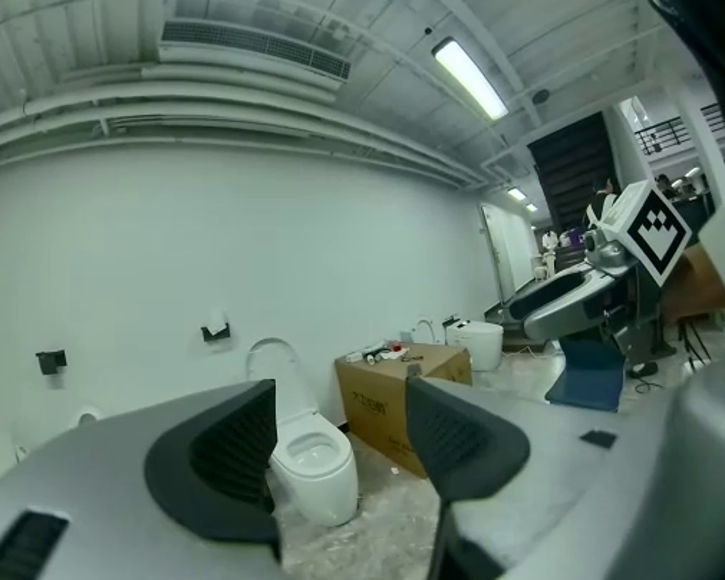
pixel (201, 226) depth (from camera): 1.214 m
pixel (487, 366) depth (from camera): 2.249 m
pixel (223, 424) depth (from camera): 0.060 m
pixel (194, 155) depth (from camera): 1.180 m
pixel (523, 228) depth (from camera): 5.971 m
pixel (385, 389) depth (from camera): 1.247 m
